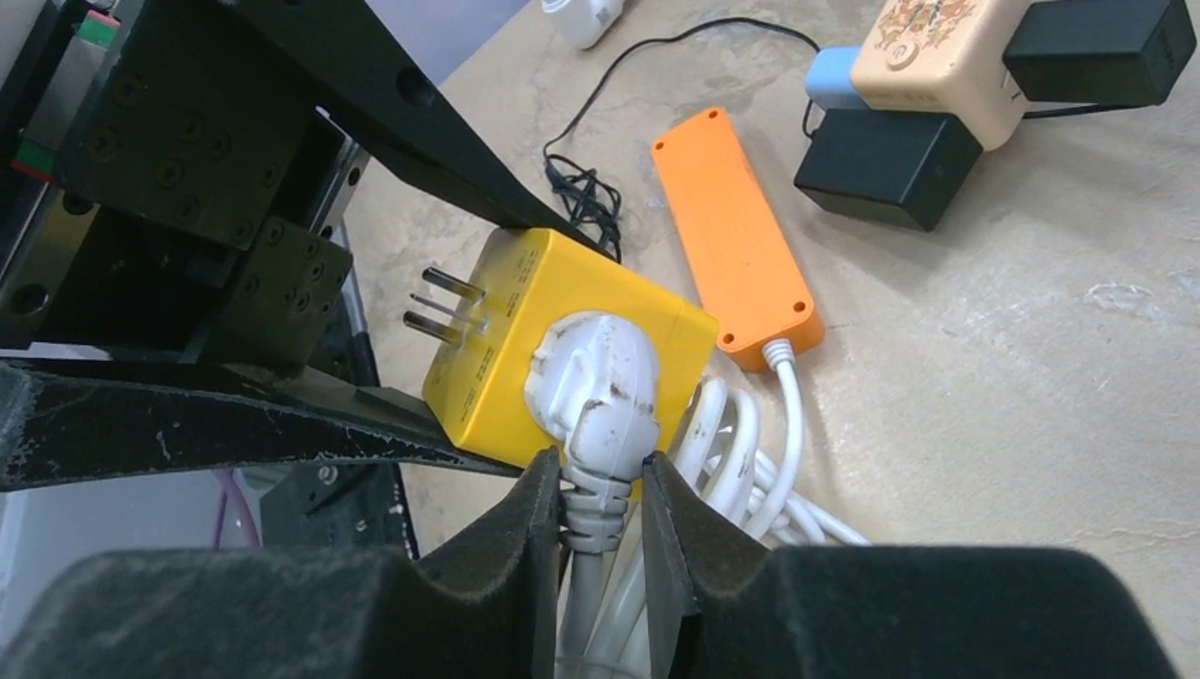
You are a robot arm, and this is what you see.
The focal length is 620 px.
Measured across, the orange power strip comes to 5.1 cm.
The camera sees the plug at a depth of 14.0 cm.
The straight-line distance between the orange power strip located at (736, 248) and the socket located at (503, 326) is 19.8 cm.
